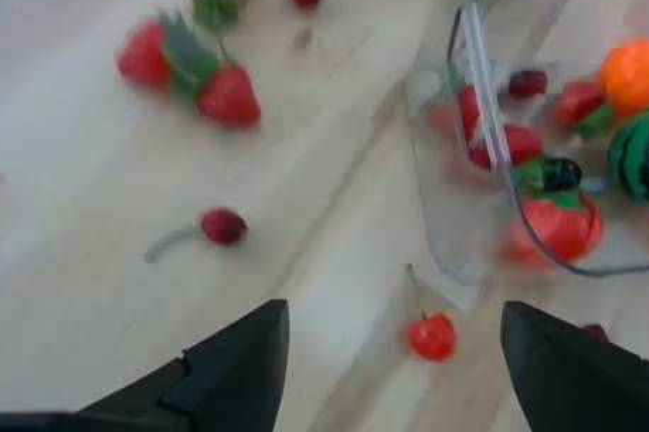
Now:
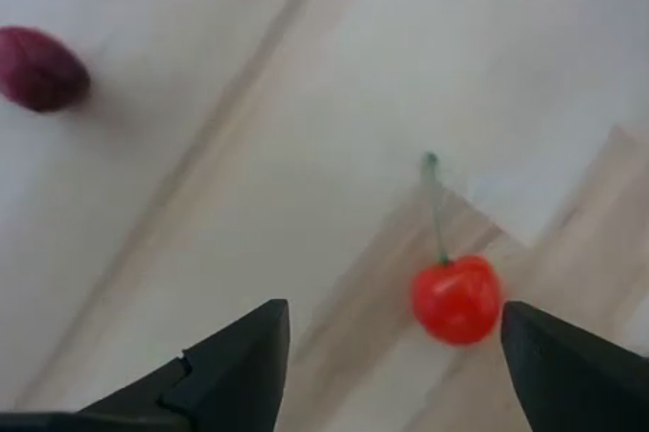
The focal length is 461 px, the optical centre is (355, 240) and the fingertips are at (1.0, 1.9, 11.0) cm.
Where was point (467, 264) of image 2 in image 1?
[438, 318]
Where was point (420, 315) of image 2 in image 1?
[414, 346]
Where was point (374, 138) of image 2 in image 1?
[381, 255]
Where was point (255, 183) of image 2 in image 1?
[324, 278]
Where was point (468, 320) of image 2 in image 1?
[440, 348]
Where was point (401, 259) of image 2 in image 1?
[401, 319]
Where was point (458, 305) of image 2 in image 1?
[434, 340]
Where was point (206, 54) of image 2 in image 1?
[300, 214]
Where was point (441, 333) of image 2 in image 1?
[426, 356]
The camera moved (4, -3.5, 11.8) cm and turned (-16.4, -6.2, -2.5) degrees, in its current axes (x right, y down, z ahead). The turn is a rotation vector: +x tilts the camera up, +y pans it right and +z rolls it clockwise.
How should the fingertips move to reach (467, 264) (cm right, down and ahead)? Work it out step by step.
Same point in image 1: (438, 318)
Lens distortion: small
Without the rotation = (438, 318) rotated by (16.4, 6.2, 2.5) degrees = (489, 190)
Disparity in y = 190 − 264 = -74 px
Pixels from centre = 190 − 240 = -50 px
Depth = (focal length × move down − pixels from centre × move ahead) ÷ disparity = (461 × (-3.5) − (-50) × 11.8) ÷ (-74) = (-1613.5 − (-590)) ÷ (-74) = -1023.5 ÷ (-74) = 13.8 cm
Right of the camera = (x − centre x) × depth ÷ focal length = (467 − 355) × 13.8 ÷ 461 = 3.4 cm
Down from the camera = (y − centre y) × depth ÷ focal length = (264 − 240) × 13.8 ÷ 461 = 0.7 cm
Offset = (right, down, depth) − fingertips = (3.4, 0.7, 13.8) − (1.0, 1.9, 11.0) = (2.4, -1.2, 2.8) cm
If I closed now, would that point be between the fingertips? no
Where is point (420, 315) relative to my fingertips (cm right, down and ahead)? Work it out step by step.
Same point in image 1: (414, 346)
Lens distortion: small
Without the rotation = (414, 346) rotated by (16.4, 6.2, 2.5) degrees = (462, 216)
Disparity in y = 216 − 315 = -99 px
Pixels from centre = 216 − 240 = -24 px
Depth = (focal length × move down − pixels from centre × move ahead) ÷ disparity = (461 × (-3.5) − (-24) × 11.8) ÷ (-99) = (-1613.5 − (-283.2)) ÷ (-99) = -1330.3 ÷ (-99) = 13.4 cm
Right of the camera = (x − centre x) × depth ÷ focal length = (420 − 355) × 13.4 ÷ 461 = 1.9 cm
Down from the camera = (y − centre y) × depth ÷ focal length = (315 − 240) × 13.4 ÷ 461 = 2.2 cm
Offset = (right, down, depth) − fingertips = (1.9, 2.2, 13.4) − (1.0, 1.9, 11.0) = (0.9, 0.3, 2.4) cm
If I closed now, would that point be between the fingertips? no
